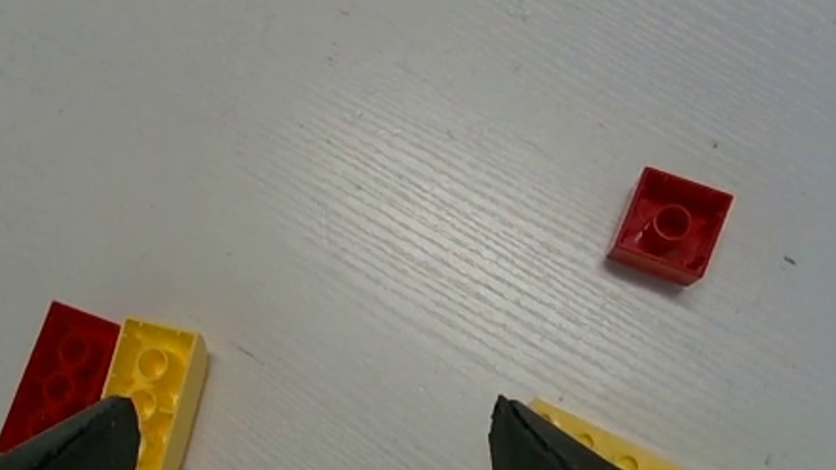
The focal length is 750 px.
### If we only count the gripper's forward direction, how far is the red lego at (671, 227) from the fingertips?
In the pointing direction, the distance still to close between the jaws and the red lego at (671, 227) is 0.118 m.

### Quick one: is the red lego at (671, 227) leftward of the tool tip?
no

